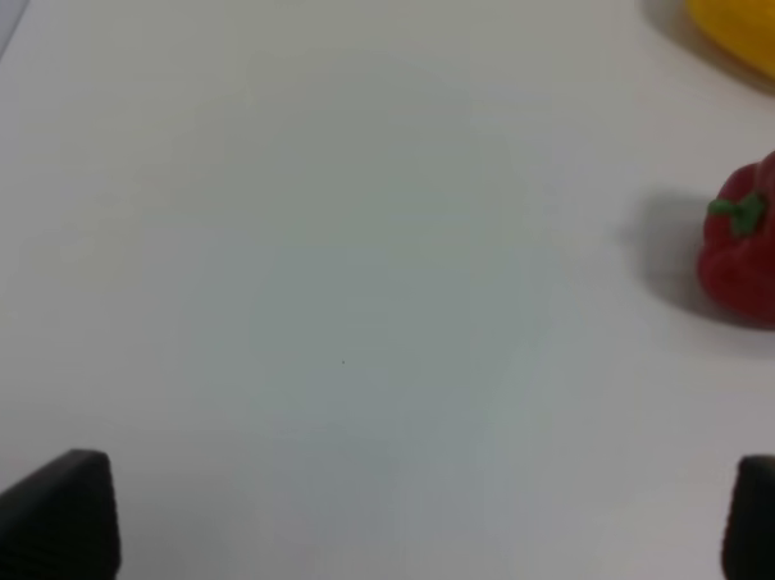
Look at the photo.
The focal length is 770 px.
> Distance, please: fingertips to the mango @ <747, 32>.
It's 40.7 centimeters.
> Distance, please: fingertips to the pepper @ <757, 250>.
It's 28.3 centimeters.
